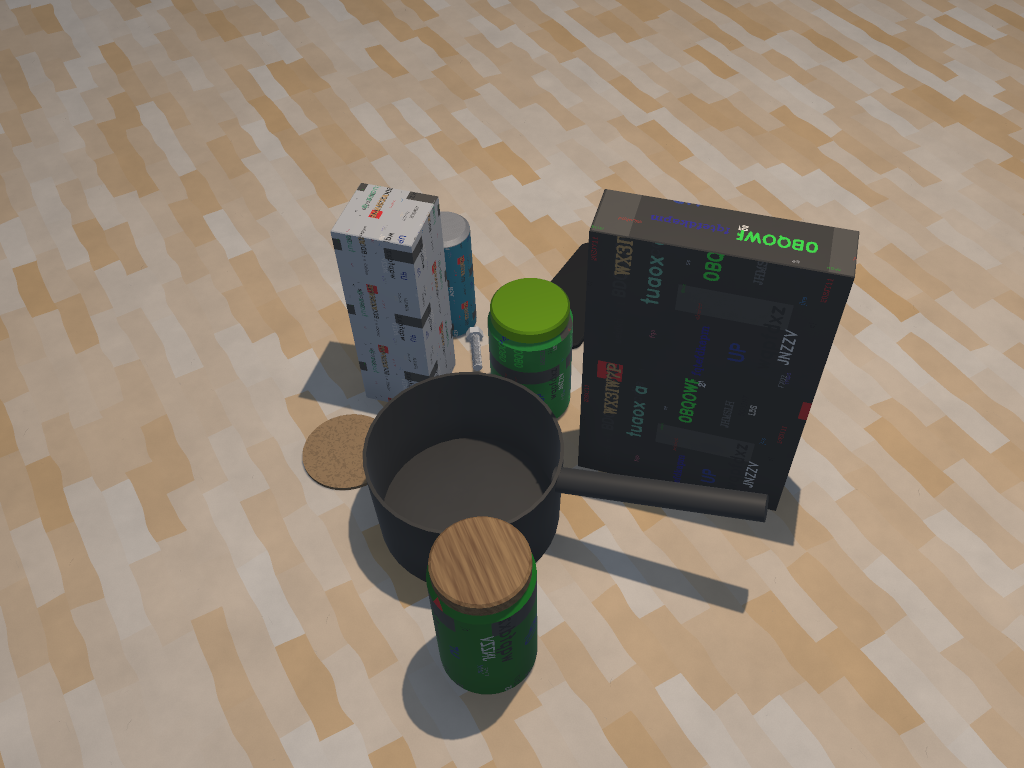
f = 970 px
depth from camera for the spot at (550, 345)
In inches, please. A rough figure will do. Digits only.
34
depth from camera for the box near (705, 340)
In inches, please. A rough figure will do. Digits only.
29
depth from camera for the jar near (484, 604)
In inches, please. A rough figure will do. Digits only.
26
